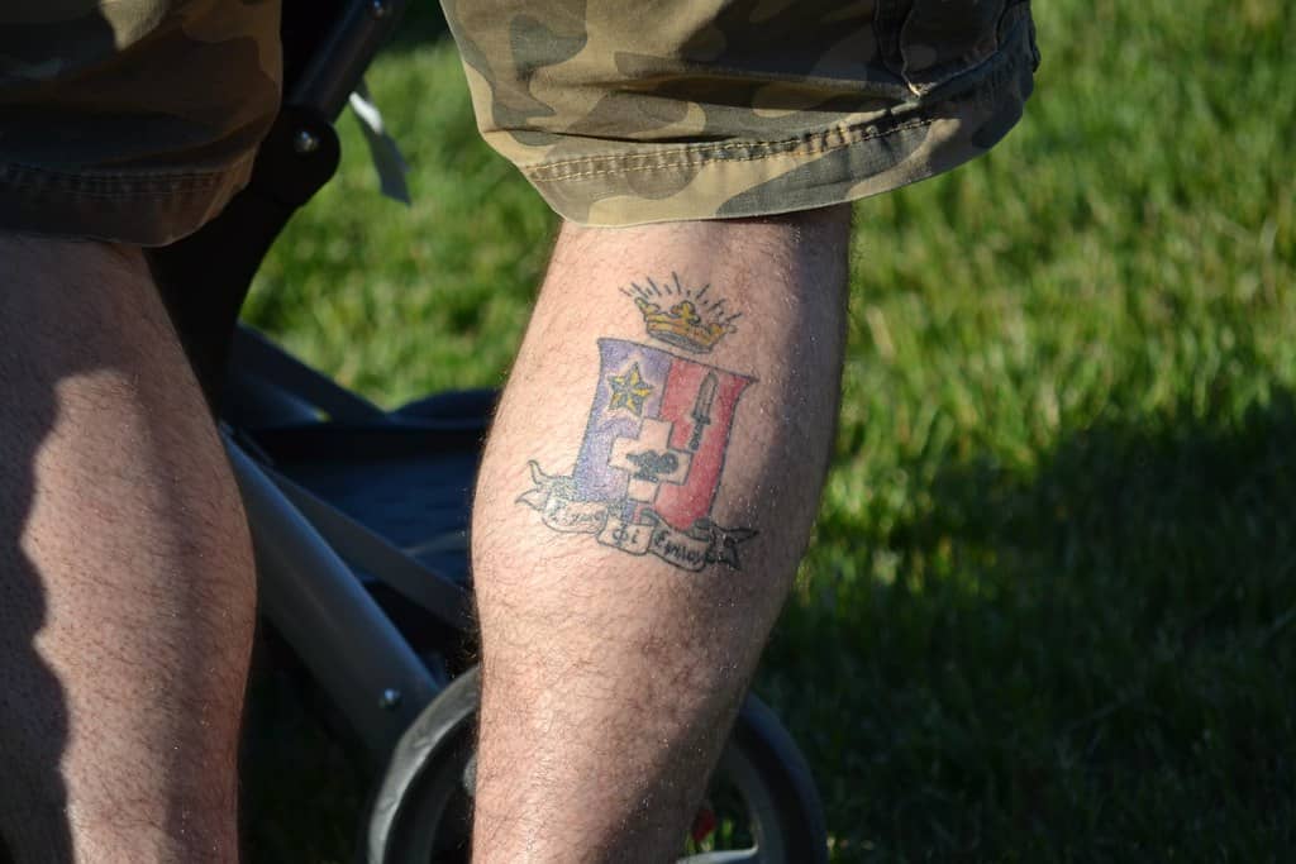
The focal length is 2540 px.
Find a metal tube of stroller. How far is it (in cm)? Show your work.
Pixel: (329, 616)
Edge pixels: (223, 435), (401, 731)
Size in pixels = √((401 − 223)² + (731 − 435)²) = 345 px
Real size ≈ 15.0 cm
Depth = focal length × real size ÷ size in pixels = 2540 × 15.0 ÷ 345 = 110.4 cm
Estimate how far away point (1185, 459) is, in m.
1.450
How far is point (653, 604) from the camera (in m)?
0.878
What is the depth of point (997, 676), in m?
1.277
